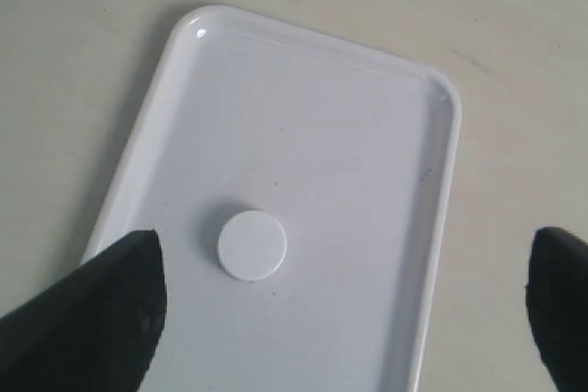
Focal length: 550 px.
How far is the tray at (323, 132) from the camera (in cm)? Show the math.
True size ≈ 19.4 cm
Edge pixels: (108, 194), (438, 247)
Size in the image = √((438 - 108)² + (247 - 194)²) = 334 px
Depth = focal length · true size / size in the image = 550 · 19.4 / 334 = 31.9 cm
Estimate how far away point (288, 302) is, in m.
0.315
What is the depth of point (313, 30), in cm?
36.4
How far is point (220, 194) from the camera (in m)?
0.326
